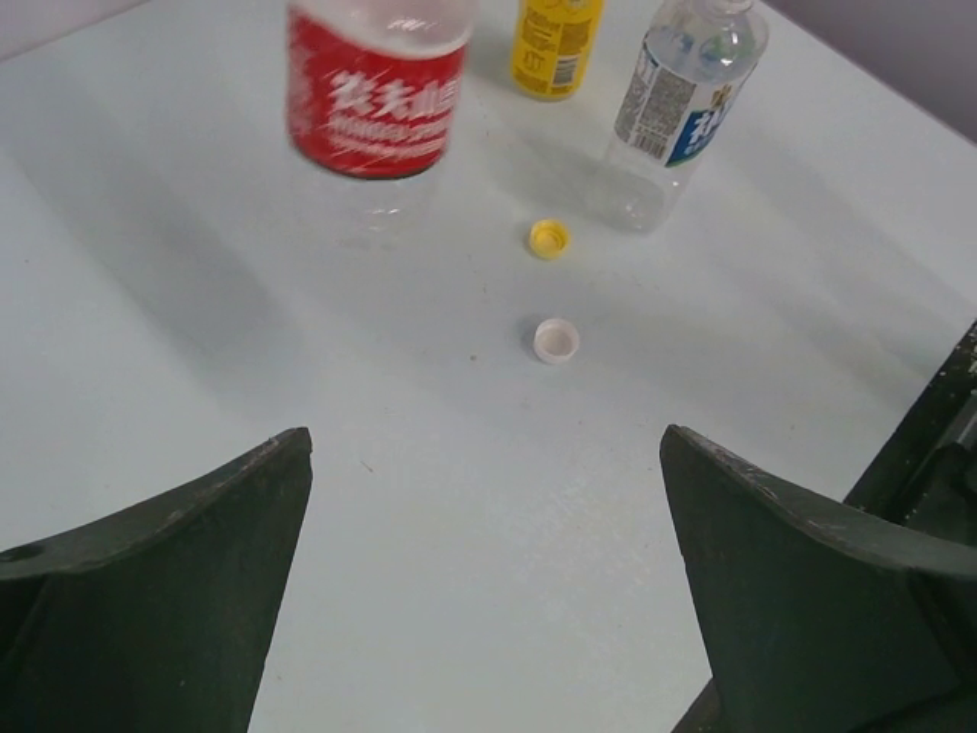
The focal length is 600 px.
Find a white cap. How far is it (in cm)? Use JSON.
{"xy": [557, 339], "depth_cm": 43.1}
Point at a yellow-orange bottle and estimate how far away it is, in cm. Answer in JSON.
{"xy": [554, 29], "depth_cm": 47.5}
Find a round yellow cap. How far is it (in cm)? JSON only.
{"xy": [547, 235], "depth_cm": 46.8}
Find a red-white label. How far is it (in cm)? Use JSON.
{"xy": [371, 113], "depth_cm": 21.9}
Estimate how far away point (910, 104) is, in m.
0.59
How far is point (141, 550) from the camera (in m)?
0.08
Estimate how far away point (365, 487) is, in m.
0.38
